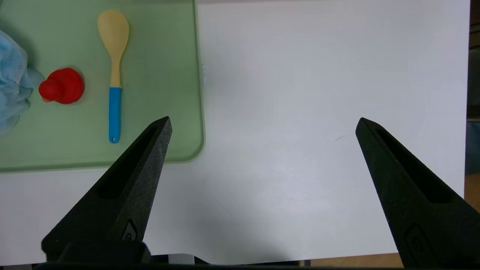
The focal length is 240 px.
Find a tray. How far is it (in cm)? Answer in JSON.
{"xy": [57, 139], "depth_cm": 35.0}
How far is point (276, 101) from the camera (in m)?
0.361
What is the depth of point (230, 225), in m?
0.373
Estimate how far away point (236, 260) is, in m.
0.379
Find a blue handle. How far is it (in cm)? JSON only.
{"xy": [115, 90], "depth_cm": 33.4}
